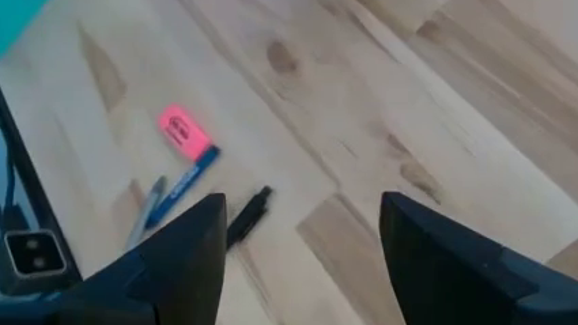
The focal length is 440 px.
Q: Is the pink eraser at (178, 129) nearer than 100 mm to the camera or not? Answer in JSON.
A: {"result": false}
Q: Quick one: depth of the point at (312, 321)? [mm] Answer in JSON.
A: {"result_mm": 280}
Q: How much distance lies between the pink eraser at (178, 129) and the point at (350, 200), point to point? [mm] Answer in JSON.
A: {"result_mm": 149}
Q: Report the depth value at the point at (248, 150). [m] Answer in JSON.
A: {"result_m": 0.317}
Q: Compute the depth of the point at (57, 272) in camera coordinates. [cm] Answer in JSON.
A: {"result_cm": 34.9}
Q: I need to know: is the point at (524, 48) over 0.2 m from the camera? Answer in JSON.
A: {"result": true}
